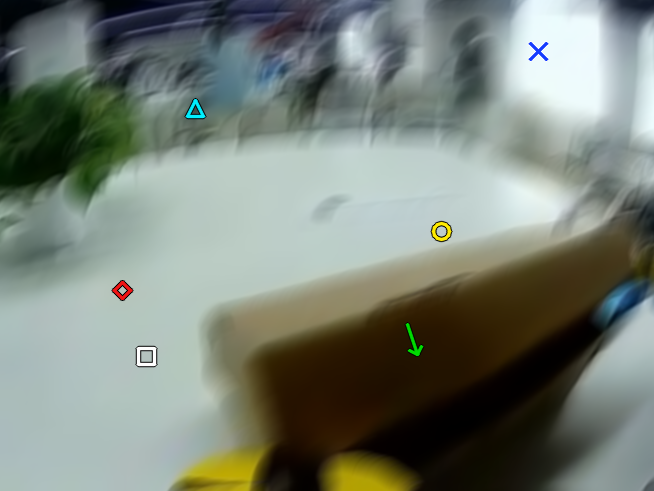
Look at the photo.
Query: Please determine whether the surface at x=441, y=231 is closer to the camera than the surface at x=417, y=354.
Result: No.
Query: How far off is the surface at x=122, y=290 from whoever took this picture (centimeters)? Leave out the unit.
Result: 40.7
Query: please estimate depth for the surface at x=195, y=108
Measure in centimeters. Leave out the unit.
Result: 266.2
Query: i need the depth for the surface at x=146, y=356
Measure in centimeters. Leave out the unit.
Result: 31.3
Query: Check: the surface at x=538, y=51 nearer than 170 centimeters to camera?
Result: No.
